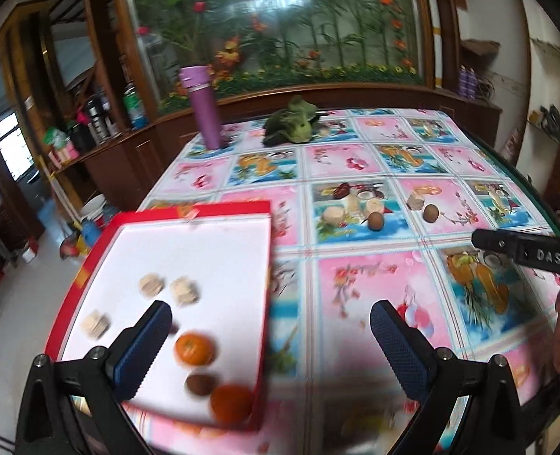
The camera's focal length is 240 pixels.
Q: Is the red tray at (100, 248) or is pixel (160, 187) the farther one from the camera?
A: Pixel (160, 187) sits farther back.
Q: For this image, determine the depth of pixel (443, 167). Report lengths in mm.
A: About 352 mm.
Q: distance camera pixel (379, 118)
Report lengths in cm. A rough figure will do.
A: 52 cm, roughly.
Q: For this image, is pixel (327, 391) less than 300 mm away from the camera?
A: Yes.
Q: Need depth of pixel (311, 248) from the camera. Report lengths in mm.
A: It's about 258 mm away.
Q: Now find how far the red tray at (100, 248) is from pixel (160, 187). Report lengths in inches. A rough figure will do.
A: Around 7 in.
